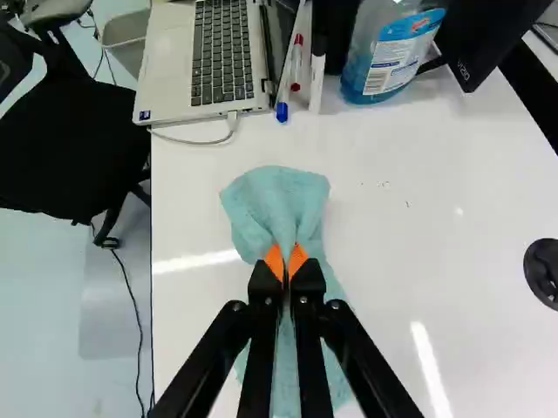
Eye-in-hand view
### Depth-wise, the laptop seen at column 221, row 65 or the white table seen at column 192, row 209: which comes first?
the white table

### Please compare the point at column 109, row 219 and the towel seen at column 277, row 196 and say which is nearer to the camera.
the towel seen at column 277, row 196

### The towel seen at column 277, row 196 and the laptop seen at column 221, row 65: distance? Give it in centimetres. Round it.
31 cm

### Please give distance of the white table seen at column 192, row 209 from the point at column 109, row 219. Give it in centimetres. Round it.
103 cm

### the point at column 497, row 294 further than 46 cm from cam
no

